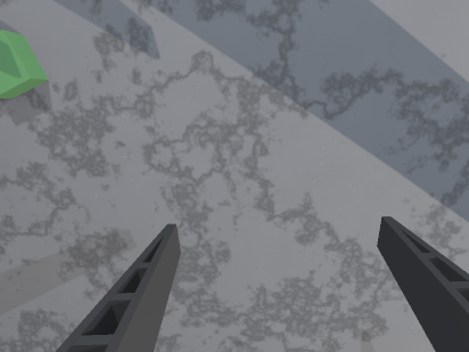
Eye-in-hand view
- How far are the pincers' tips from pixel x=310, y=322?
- 149 millimetres
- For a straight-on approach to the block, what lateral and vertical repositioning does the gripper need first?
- Left 161 millimetres and up 60 millimetres
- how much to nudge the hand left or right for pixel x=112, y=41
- Left 99 millimetres
